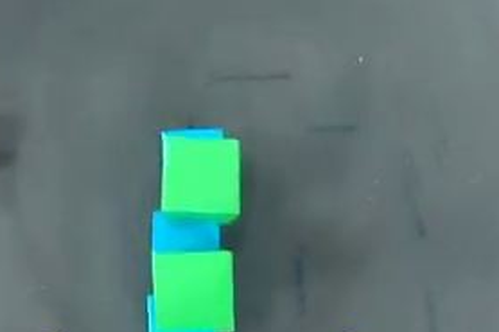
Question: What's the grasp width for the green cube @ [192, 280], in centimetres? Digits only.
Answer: 2.8

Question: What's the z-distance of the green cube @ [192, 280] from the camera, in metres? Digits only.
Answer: 0.138

